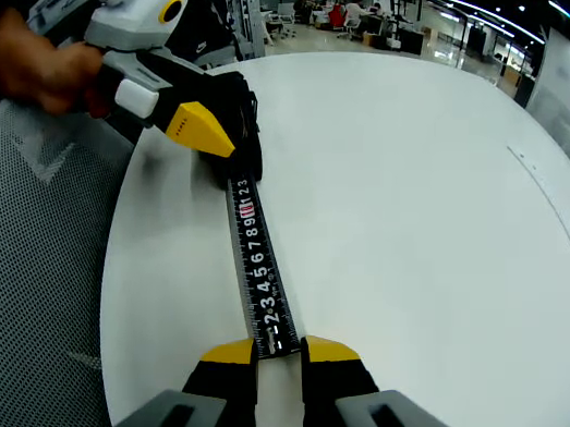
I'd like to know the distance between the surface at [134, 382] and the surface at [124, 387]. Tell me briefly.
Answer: About 1.2 centimeters.
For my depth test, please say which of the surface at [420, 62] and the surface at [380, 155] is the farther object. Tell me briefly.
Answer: the surface at [420, 62]
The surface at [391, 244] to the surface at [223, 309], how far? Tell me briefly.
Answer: Around 12.8 centimeters, point to point.
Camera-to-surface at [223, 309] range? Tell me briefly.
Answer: It's 13.7 centimeters away.
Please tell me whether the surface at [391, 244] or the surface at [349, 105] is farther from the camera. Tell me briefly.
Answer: Farther: the surface at [349, 105]
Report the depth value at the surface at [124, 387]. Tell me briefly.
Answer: Looks like 9.8 centimeters.
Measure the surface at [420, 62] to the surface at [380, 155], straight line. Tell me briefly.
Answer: Best guess: 58.4 centimeters.
